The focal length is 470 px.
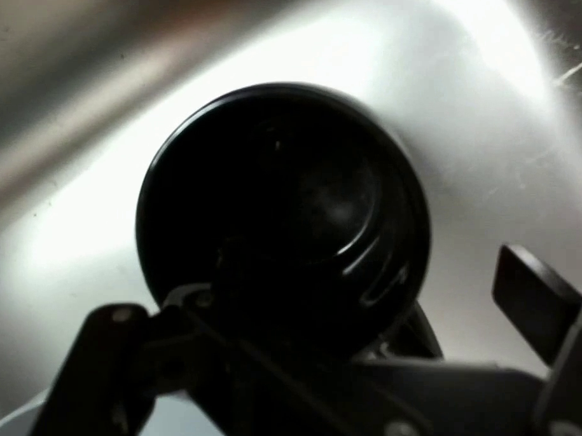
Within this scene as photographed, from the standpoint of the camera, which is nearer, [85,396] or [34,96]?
[85,396]

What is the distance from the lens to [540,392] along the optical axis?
0.275 ft

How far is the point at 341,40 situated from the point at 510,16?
0.077m

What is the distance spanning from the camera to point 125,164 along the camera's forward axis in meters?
0.241

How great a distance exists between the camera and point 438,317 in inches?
9.66

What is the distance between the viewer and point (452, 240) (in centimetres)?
23.8

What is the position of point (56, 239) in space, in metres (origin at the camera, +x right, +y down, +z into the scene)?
(-0.127, 0.012, 0.250)

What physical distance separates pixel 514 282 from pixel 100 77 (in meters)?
0.208

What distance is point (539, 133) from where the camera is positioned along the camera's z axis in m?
0.227

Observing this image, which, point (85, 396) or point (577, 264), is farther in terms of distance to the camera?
point (577, 264)

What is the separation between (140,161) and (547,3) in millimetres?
208

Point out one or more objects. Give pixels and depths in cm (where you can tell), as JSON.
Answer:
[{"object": "sink", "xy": [500, 195], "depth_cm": 23.3}, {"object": "handle", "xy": [419, 335]}, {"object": "mug", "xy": [271, 195]}]

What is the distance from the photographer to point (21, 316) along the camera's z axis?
0.259 meters

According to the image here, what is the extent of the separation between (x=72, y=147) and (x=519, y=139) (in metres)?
0.224

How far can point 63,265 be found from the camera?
252 mm

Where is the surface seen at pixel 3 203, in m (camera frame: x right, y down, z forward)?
(-0.156, -0.008, 0.247)

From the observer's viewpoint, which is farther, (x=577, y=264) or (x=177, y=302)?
(x=577, y=264)

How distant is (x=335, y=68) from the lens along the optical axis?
227mm
